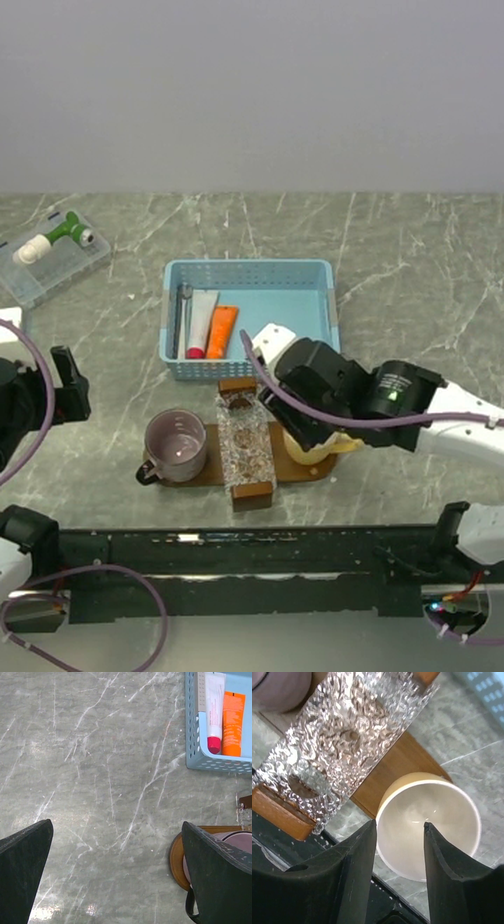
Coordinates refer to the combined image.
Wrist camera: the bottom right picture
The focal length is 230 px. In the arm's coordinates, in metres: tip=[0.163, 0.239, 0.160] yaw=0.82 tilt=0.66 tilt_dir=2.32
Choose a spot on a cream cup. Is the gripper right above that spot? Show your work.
Cream cup: pixel (443, 824)
Where the gripper would land: (398, 788)
Error right in the picture ~ 0.044 m
Error up in the picture ~ -0.026 m
Picture right, in the arm's axes = (cos(yaw), sin(yaw)) = (cos(0.82), sin(0.82)) = (0.682, 0.731)
Picture up, in the arm's axes = (-sin(yaw), cos(yaw)) = (-0.731, 0.682)
Move = error right * picture right + error up * picture up = 0.044 * (0.682, 0.731) + (-0.026) * (-0.731, 0.682) = (0.049, 0.014) m
Goal = tip + move = (0.163, 0.239) + (0.049, 0.014) = (0.212, 0.253) m
Distance to move = sqrt(0.049**2 + 0.014**2) = 0.051 m
Lined up (within 0.02 m)? 0.051 >= 0.02, so no
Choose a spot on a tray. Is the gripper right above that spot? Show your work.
Tray: pixel (407, 767)
Where the gripper would land: (398, 788)
Error right in the picture ~ 0.009 m
Error up in the picture ~ 0.028 m
Picture right, in the arm's axes = (cos(yaw), sin(yaw)) = (cos(0.82), sin(0.82)) = (0.682, 0.731)
Picture up, in the arm's axes = (-sin(yaw), cos(yaw)) = (-0.731, 0.682)
Move = error right * picture right + error up * picture up = 0.009 * (0.682, 0.731) + 0.028 * (-0.731, 0.682) = (-0.014, 0.026) m
Goal = tip + move = (0.163, 0.239) + (-0.014, 0.026) = (0.149, 0.265) m
Distance to move = sqrt((-0.014)**2 + 0.026**2) = 0.030 m
Lined up (within 0.02 m)? 0.030 >= 0.02, so no
